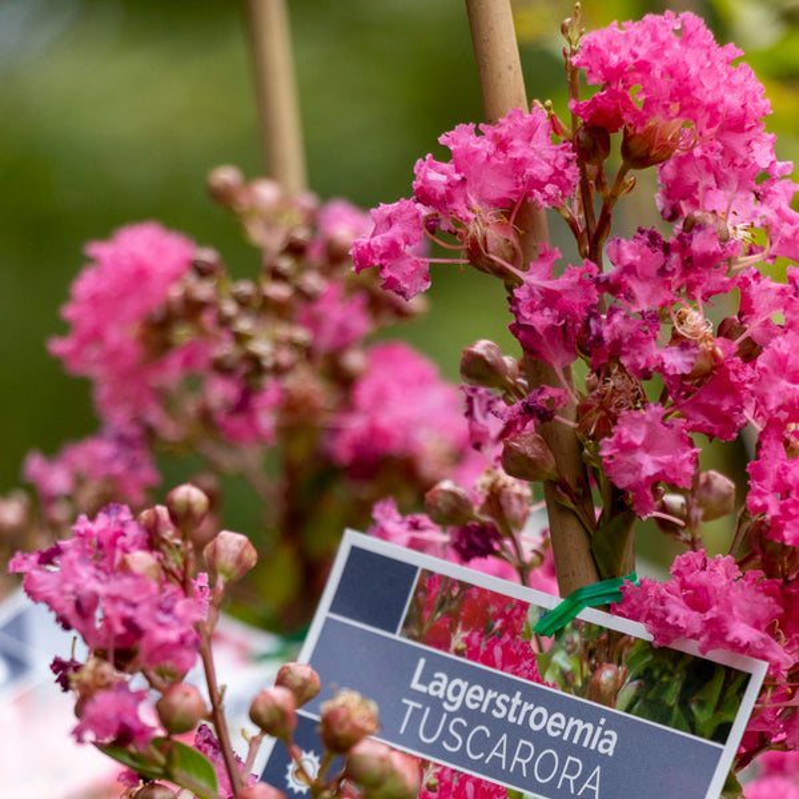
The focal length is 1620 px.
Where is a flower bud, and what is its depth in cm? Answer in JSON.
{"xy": [346, 721], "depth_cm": 29.0}
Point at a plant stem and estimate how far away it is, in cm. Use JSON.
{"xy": [219, 711], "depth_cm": 30.8}
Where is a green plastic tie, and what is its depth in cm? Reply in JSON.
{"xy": [582, 602], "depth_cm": 32.9}
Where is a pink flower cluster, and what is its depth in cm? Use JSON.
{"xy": [469, 199], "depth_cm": 32.1}
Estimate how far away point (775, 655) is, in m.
0.307
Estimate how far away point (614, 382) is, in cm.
32.0
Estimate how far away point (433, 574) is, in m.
0.340
